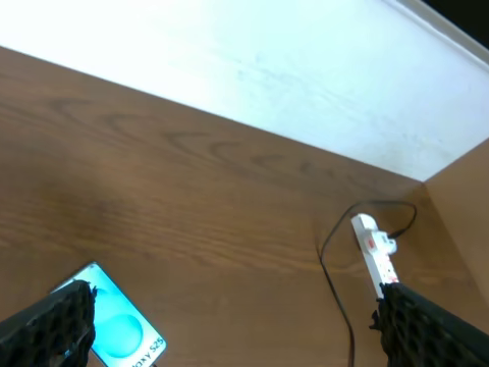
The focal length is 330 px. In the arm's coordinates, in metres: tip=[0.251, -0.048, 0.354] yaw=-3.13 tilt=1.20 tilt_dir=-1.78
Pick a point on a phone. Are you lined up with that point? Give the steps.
Phone: pixel (129, 345)
Where the gripper would land if it went straight down: below the picture
Offset right in the picture ~ 0.057 m
Offset up in the picture ~ 0.065 m
Picture right, in the arm's axes = (cos(yaw), sin(yaw)) = (cos(-3.13), sin(-3.13)) = (-1.000, -0.012)
Picture up, in the arm's axes = (-sin(yaw), cos(yaw)) = (0.012, -1.000)
Move = offset right * picture right + offset up * picture up = 0.057 * (-1.000, -0.012) + 0.065 * (0.012, -1.000) = (-0.056, -0.066) m
Goal = tip + move = (0.251, -0.048) + (-0.056, -0.066) = (0.195, -0.114) m
Length of the move = sqrt((-0.056)**2 + (-0.066)**2) = 0.087 m
Lined up (within 0.02 m)? 0.087 >= 0.02, so no
